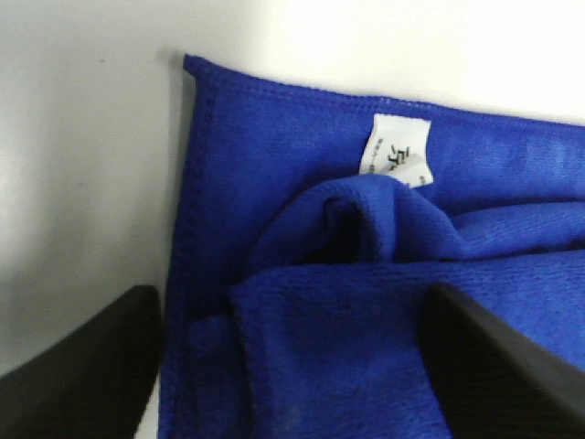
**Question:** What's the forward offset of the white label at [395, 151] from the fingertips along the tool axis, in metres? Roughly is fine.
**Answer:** Close to 0.05 m.

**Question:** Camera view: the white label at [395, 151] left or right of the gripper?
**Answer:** For the white label at [395, 151], it's right.

